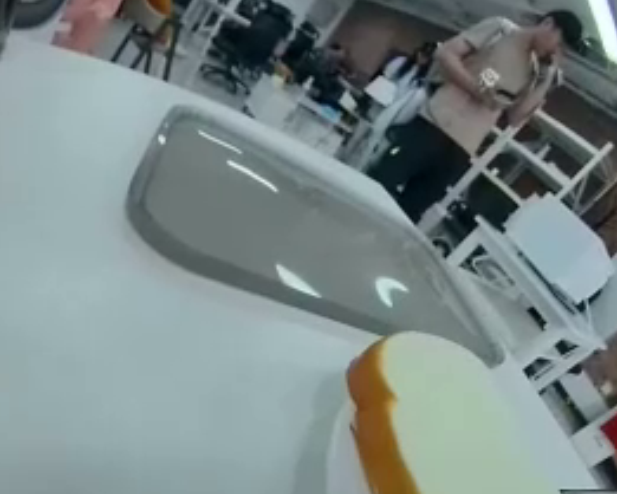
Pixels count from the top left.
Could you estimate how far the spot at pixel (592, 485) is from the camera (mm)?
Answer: I'd say 247 millimeters.
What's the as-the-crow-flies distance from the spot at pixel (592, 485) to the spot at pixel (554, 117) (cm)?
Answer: It's about 471.6 centimeters.
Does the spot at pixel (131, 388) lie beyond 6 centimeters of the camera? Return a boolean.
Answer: true
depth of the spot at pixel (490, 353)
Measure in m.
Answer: Roughly 0.329 meters from the viewpoint.
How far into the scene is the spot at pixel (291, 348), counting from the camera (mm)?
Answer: About 187 millimeters.
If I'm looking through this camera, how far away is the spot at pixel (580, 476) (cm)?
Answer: Depth: 24.9 centimeters.
